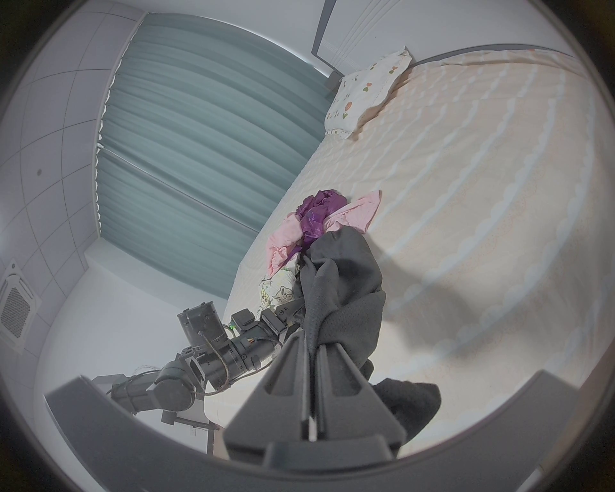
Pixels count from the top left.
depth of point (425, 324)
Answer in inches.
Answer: 5.9 in
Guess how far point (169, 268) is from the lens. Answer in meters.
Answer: 2.205 m
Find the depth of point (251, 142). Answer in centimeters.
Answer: 134.5 cm
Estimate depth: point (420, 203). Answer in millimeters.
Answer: 224 mm
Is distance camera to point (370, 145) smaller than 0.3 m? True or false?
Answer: false
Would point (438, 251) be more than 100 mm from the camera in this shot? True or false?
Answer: true
